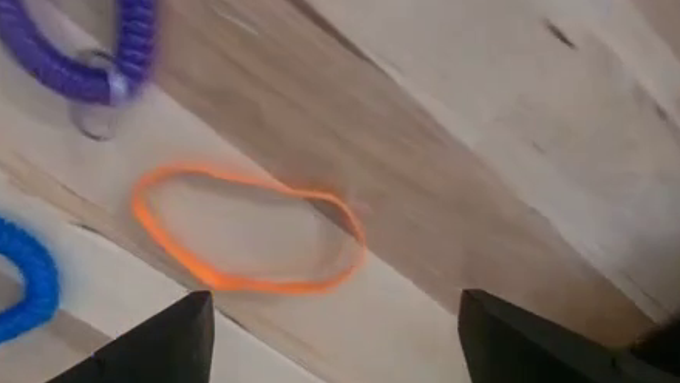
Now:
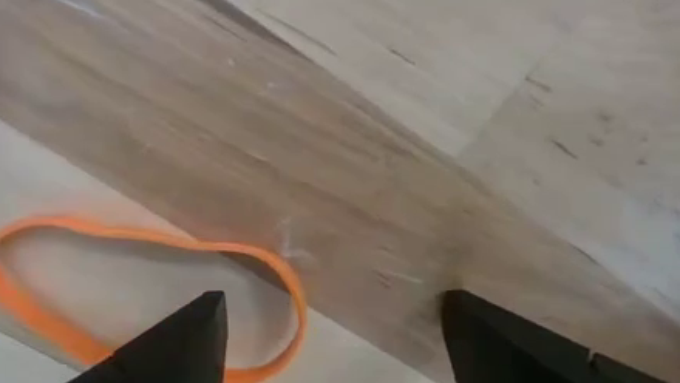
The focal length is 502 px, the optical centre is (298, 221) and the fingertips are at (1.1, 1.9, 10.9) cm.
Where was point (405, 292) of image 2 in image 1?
[427, 236]
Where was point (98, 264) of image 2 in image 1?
[215, 202]
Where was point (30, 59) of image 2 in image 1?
[200, 56]
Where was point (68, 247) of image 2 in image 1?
[198, 189]
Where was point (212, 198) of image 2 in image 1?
[306, 161]
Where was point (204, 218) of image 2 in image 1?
[298, 174]
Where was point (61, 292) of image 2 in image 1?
[184, 221]
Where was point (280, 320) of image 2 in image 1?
[334, 249]
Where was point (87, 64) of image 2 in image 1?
[240, 64]
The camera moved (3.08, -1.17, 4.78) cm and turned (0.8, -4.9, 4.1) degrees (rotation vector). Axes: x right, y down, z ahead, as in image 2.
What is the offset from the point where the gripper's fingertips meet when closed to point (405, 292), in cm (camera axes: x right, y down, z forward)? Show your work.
Match in image 1: (427, 236)
Lens distortion: small
Corrected for the turn = (427, 236) rotated by (-0.8, 4.9, -4.1) degrees = (475, 232)
Shift in x = 475 − 405 = 70 px
Pixels from centre = 475 − 298 = 177 px
Depth = (focal length × move right − pixels from centre × move ahead) ÷ shift = (502 × 3.08 − 177 × 4.78) ÷ 70 = (1546.16 − 846.06) ÷ 70 = 700.1 ÷ 70 = 10.0 cm
Right of the camera = (x − centre x) × depth ÷ focal length = (405 − 298) × 10.0 ÷ 502 = 2.1 cm
Down from the camera = (y − centre y) × depth ÷ focal length = (292 − 221) × 10.0 ÷ 502 = 1.4 cm
From the fingertips = (right, down, depth) − fingertips = (2.1, 1.4, 10.0) − (1.1, 1.9, 10.9) = (1.0, -0.5, -0.9) cm
Would the fingertips close on that exact spot? yes
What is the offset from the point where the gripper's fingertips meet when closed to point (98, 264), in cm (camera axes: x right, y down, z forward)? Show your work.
Match in image 1: (215, 202)
Lens distortion: small
Corrected for the turn = (215, 202) rotated by (-0.8, 4.9, -4.1) degrees = (258, 214)
Shift in x = 258 − 98 = 160 px
Pixels from centre = 258 − 298 = -40 px
Depth = (focal length × move right − pixels from centre × move ahead) ÷ shift = (502 × 3.08 − (-40) × 4.78) ÷ 160 = (1546.16 − (-191.2)) ÷ 160 = 1737.36 ÷ 160 = 10.9 cm
Right of the camera = (x − centre x) × depth ÷ focal length = (98 − 298) × 10.9 ÷ 502 = -4.3 cm
Down from the camera = (y − centre y) × depth ÷ focal length = (264 − 221) × 10.9 ÷ 502 = 0.9 cm
From the fingertips = (right, down, depth) − fingertips = (-4.3, 0.9, 10.9) − (1.1, 1.9, 10.9) = (-5.4, -1.0, 0.0) cm
Would the fingertips close on that exact spot? no
